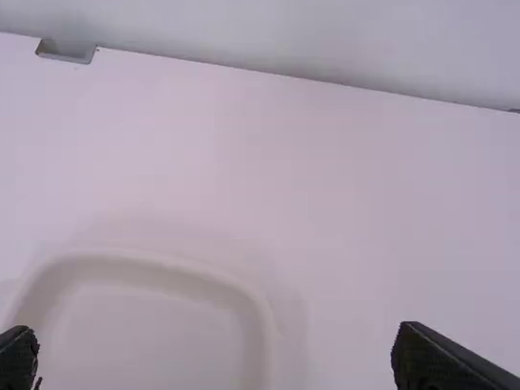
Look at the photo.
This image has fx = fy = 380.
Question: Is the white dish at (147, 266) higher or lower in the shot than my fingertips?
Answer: higher

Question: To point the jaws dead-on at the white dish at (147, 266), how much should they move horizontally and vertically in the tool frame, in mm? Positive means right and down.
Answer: (-55, 98)

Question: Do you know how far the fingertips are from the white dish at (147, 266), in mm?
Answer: 209

